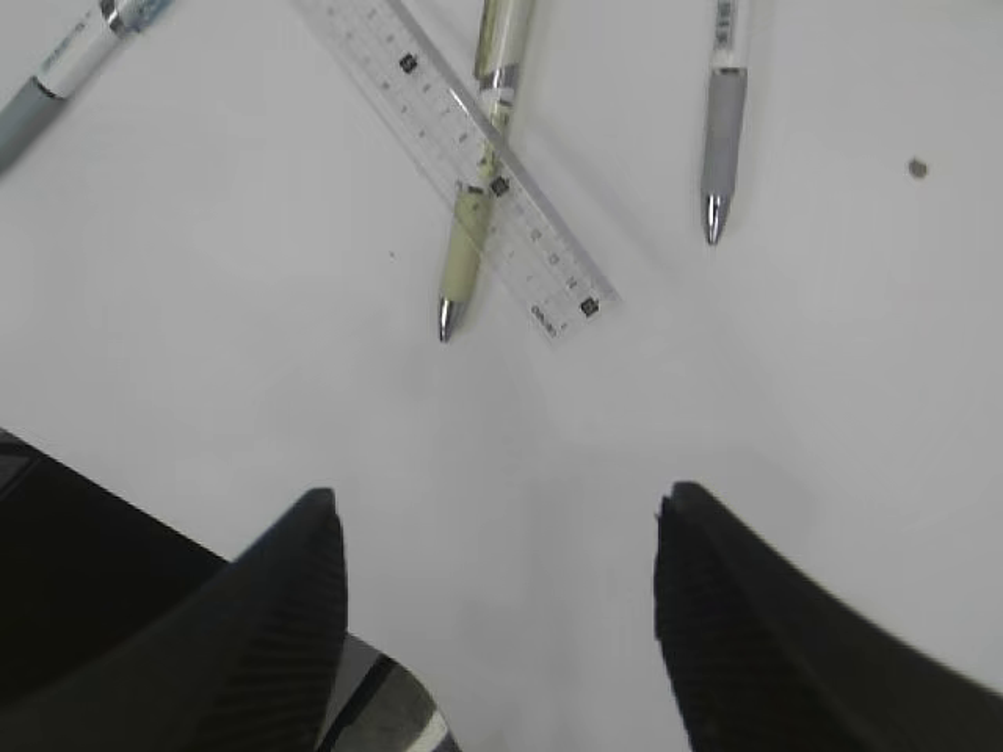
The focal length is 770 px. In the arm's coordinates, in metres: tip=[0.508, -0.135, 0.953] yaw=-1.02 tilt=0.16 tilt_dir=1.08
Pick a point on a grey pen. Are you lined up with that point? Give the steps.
Grey pen: pixel (71, 55)
Spot straight below the gripper: (525, 298)
Error right in the image ≈ -0.155 m
Error up in the image ≈ 0.079 m
Image right, in the arm's axes = (cos(yaw), sin(yaw)) = (cos(-1.02), sin(-1.02)) = (0.523, -0.852)
Image up, in the arm's axes = (-sin(yaw), cos(yaw)) = (0.852, 0.523)
Move = error right × image right + error up × image up = -0.155 × (0.523, -0.852) + 0.079 × (0.852, 0.523) = (-0.014, 0.173) m
Goal = tip + move = (0.508, -0.135) + (-0.014, 0.173) = (0.494, 0.038) m
Distance to move = √((-0.014)² + 0.173²) = 0.174 m
Lined up (within 0.02 m)? 0.174 ≥ 0.02, so no
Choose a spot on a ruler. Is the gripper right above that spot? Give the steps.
Ruler: pixel (373, 38)
Spot straight below the gripper: (525, 298)
Error right in the image ≈ -0.053 m
Error up in the image ≈ 0.085 m
Image right, in the arm's axes = (cos(yaw), sin(yaw)) = (cos(-1.02), sin(-1.02)) = (0.523, -0.852)
Image up, in the arm's axes = (-sin(yaw), cos(yaw)) = (0.852, 0.523)
Move = error right × image right + error up × image up = -0.053 × (0.523, -0.852) + 0.085 × (0.852, 0.523) = (0.045, 0.090) m
Goal = tip + move = (0.508, -0.135) + (0.045, 0.090) = (0.553, -0.045) m
Distance to move = √(0.045² + 0.090²) = 0.101 m
Lined up (within 0.02 m)? 0.101 ≥ 0.02, so no
